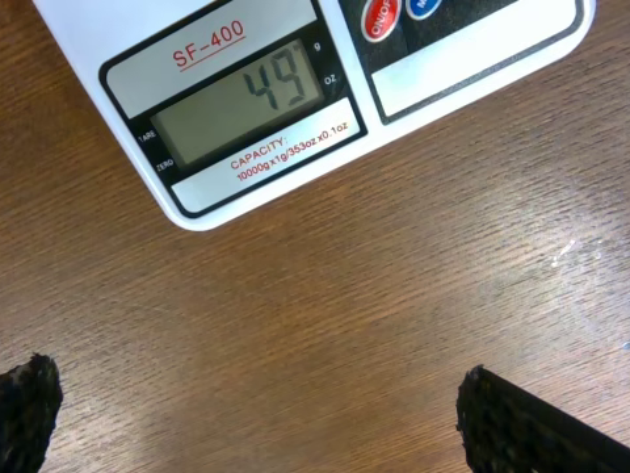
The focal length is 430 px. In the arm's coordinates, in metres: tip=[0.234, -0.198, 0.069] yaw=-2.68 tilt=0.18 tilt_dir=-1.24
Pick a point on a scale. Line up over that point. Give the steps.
Scale: at (250, 91)
Where the gripper would land: (262, 266)
Gap right in the image ≈ -0.004 m
Gap up in the image ≈ 0.066 m
Image right, in the arm's axes = (cos(yaw), sin(yaw)) = (cos(-2.68), sin(-2.68)) = (-0.895, -0.445)
Image up, in the arm's axes = (-sin(yaw), cos(yaw)) = (0.445, -0.895)
Move = gap right × image right + gap up × image up = -0.004 × (-0.895, -0.445) + 0.066 × (0.445, -0.895) = (0.033, -0.057) m
Goal = tip + move = (0.234, -0.198) + (0.033, -0.057) = (0.267, -0.255) m
Length of the move = √(0.033² + (-0.057)²) = 0.066 m
Already lined up (within 0.02 m)? 0.066 ≥ 0.02, so no
